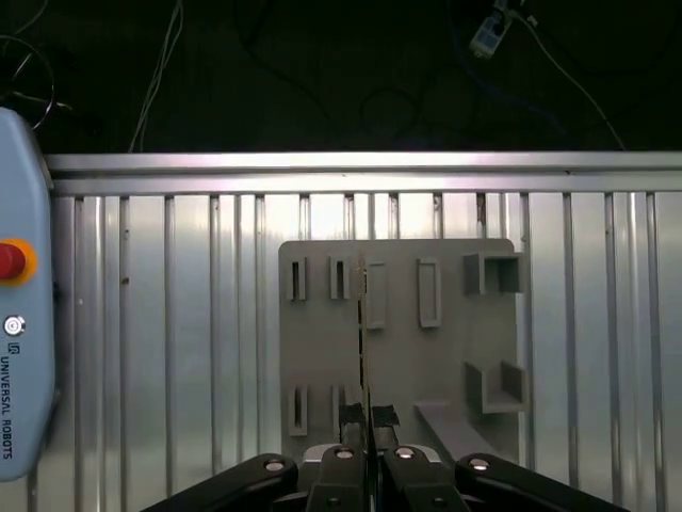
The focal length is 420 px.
The segment joining the grey holder plate @ (400, 357) and the ribbed bench @ (160, 320) has a length of 213 millimeters.
In this image, the depth of the grey holder plate @ (400, 357) is roughly 366 millimeters.
Depth-wise, of the spot at (407, 458) and the ribbed bench @ (160, 320), the nearer is the spot at (407, 458).
The camera is separated from the spot at (22, 356) by 326 millimeters.
Measured in 3D, the distance from the spot at (445, 185) to the spot at (103, 42) is 1278 millimeters.
Measured in 3D, the distance from the spot at (550, 347) to the spot at (407, 458) is 319 millimeters.
